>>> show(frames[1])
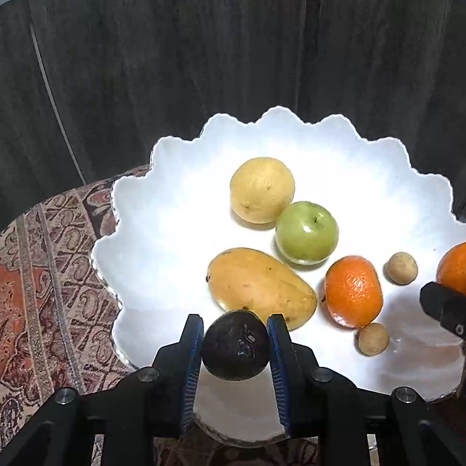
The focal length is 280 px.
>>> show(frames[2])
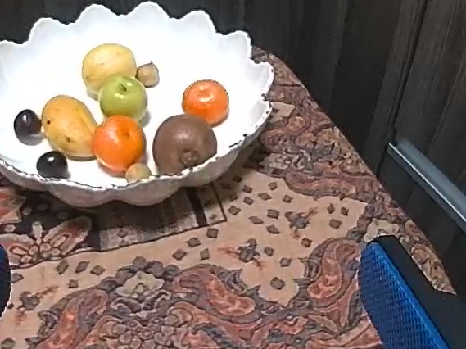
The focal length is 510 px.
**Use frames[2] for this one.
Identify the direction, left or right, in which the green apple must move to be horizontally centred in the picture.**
right

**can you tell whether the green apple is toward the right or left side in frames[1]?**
right

